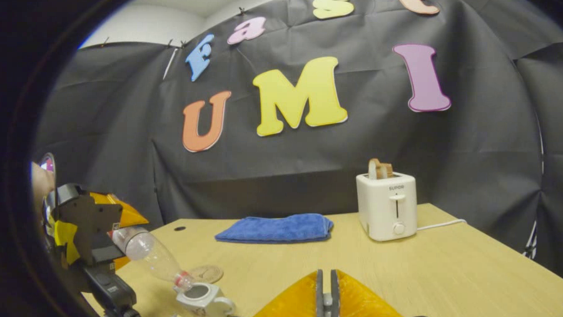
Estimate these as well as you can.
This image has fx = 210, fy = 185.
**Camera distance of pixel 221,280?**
About 0.314 metres.

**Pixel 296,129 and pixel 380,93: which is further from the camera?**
Pixel 296,129 lies farther out.

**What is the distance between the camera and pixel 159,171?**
Looks like 0.957 metres.

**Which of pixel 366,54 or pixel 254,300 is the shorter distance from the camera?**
pixel 254,300

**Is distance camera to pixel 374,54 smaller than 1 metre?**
Yep.

